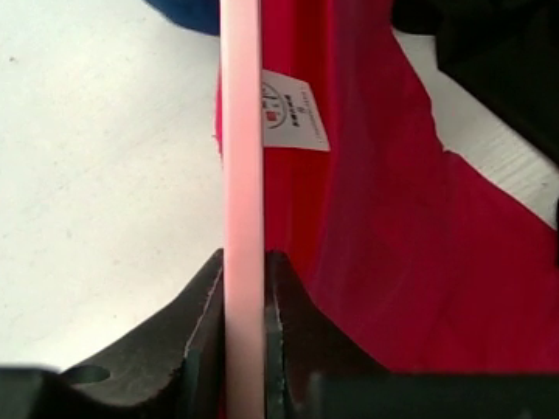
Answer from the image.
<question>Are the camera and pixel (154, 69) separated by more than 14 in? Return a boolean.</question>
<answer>True</answer>
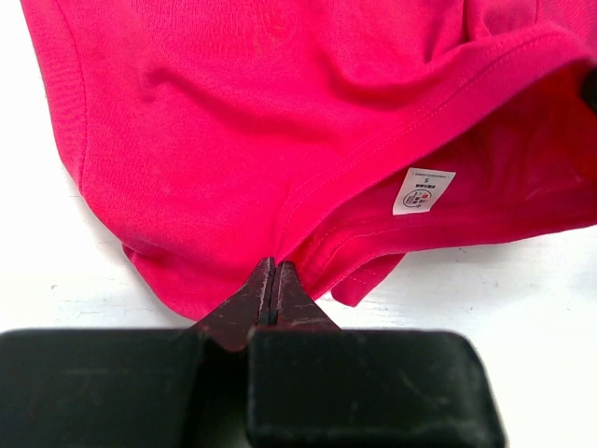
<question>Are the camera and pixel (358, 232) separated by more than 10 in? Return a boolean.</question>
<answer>False</answer>
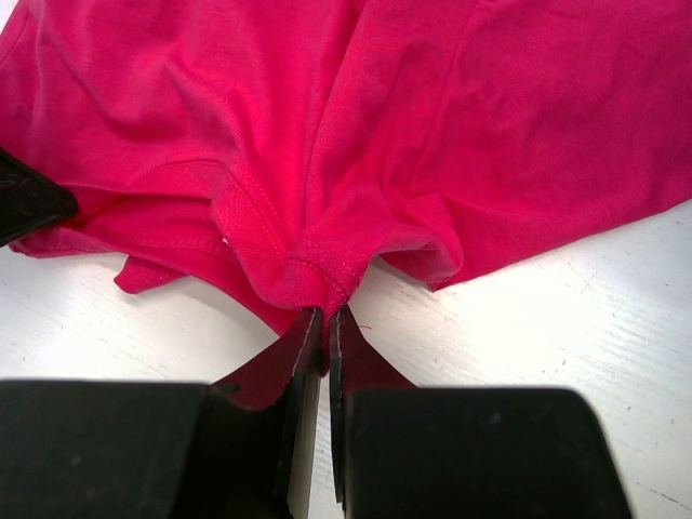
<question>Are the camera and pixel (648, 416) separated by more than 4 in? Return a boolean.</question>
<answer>True</answer>
